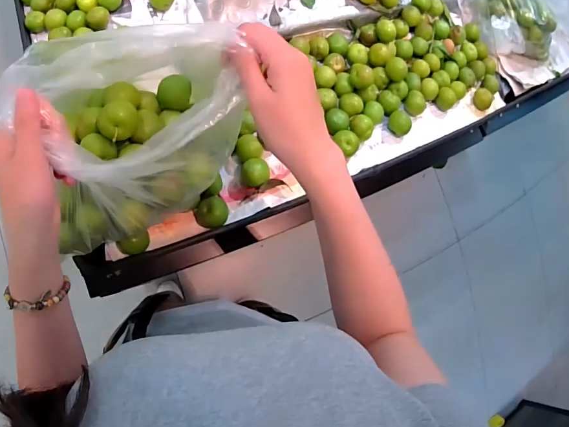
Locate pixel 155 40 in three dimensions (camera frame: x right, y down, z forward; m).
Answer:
(-0.095, -0.136, 0.280)

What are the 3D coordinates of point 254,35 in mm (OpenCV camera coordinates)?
(-17, -134, 283)

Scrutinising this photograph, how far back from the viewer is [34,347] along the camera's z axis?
10.66 inches

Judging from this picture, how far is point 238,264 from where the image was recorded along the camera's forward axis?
1.513m

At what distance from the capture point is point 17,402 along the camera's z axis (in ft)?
0.566

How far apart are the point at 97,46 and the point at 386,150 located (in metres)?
0.444

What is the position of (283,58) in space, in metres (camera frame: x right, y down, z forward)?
(0.003, -0.114, 0.284)

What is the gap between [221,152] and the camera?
1.282 ft

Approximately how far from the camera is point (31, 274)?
0.810ft

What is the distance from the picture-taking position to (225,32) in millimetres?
280

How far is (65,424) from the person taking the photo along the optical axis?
0.186 metres

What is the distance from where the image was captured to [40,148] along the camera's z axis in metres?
0.232

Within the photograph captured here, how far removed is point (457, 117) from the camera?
65.7cm

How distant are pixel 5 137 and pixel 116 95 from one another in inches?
5.89

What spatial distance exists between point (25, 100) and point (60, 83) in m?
0.061
